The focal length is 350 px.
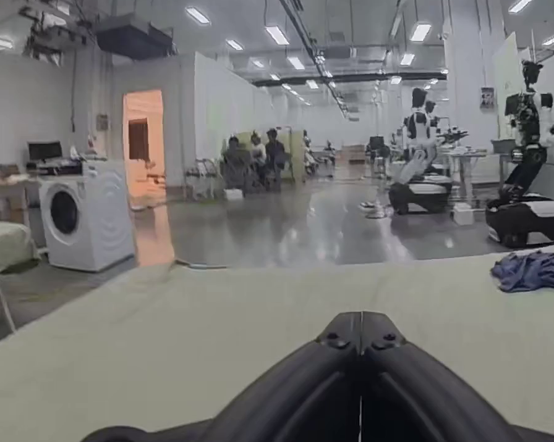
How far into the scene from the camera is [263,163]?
7463mm

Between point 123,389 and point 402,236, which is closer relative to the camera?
point 123,389

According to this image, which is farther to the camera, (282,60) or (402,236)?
(282,60)

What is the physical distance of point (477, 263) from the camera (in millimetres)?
975

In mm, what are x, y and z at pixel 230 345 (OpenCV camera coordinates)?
(-101, 252, 696)

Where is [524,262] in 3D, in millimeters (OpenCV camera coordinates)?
(653, 136, 783)

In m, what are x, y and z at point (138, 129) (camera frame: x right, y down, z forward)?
(-3.267, -1.957, 7.679)

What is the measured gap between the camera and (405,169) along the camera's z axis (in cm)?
411.1

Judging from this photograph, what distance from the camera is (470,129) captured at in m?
5.501

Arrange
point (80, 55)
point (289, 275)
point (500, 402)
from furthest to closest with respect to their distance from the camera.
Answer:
1. point (80, 55)
2. point (289, 275)
3. point (500, 402)

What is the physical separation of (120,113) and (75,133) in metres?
1.149

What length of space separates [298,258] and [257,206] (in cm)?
292.6

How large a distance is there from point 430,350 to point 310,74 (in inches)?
334.65

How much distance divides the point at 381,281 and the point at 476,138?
5.797 m

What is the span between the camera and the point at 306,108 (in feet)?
26.337

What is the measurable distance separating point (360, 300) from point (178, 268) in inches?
26.39

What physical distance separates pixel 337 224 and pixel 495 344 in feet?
11.730

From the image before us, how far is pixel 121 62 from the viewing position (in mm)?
7357

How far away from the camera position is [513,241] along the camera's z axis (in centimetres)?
230.3

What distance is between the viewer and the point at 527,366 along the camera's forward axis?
450 mm

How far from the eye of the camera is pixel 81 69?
22.650 feet

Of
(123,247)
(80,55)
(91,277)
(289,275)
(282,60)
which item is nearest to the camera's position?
(289,275)

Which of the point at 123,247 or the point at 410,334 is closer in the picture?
the point at 410,334
